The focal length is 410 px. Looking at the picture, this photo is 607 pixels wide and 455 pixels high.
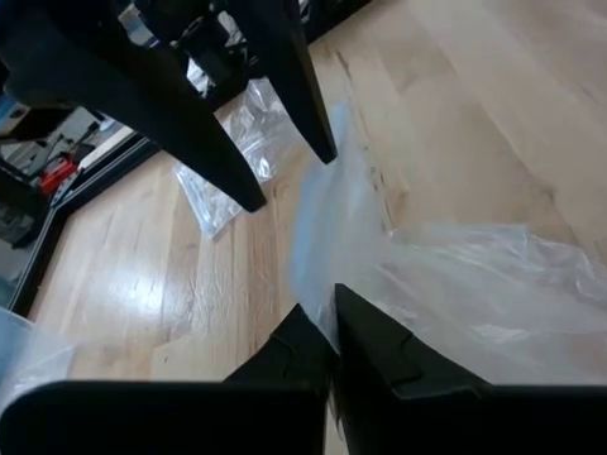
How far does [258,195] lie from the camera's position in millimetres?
136

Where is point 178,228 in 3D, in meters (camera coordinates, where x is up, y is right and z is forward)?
(-0.001, -0.131, 0.428)

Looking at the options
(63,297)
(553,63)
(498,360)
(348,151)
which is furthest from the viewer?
(63,297)

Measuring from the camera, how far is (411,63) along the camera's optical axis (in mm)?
353

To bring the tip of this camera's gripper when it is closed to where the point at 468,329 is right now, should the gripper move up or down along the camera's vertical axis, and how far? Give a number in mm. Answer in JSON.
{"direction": "down", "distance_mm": 31}

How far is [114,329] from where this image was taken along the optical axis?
15.47 inches

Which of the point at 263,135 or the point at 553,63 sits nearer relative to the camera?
the point at 553,63

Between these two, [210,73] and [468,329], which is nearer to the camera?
[468,329]

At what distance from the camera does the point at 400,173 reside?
290 mm

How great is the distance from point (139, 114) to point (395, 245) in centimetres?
17.9

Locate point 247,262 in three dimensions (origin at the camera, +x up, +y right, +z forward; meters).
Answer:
(-0.028, -0.046, 0.333)

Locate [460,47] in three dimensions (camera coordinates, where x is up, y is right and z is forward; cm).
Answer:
(14.3, 12.5, 32.8)

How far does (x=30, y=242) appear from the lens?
314.2cm

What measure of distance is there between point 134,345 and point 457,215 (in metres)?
0.29

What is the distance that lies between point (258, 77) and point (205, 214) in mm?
207

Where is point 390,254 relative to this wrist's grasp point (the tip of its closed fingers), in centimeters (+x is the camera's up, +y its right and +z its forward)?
(0.3, 4.6, 14.4)

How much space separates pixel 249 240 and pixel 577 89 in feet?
0.82

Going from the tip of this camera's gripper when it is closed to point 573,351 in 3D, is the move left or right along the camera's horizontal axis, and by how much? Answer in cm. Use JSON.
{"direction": "right", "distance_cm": 10.8}

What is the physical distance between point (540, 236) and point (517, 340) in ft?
0.18

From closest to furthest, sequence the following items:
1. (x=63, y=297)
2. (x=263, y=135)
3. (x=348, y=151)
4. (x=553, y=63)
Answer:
(x=553, y=63) → (x=348, y=151) → (x=263, y=135) → (x=63, y=297)

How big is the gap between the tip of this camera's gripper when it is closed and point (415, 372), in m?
0.05

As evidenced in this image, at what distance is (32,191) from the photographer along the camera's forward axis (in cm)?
322.8

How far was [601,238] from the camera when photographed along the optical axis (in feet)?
0.64

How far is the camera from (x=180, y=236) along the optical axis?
0.42m

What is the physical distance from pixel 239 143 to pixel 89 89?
0.33 metres

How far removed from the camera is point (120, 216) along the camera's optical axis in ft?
1.74

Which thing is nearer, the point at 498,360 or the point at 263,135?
the point at 498,360
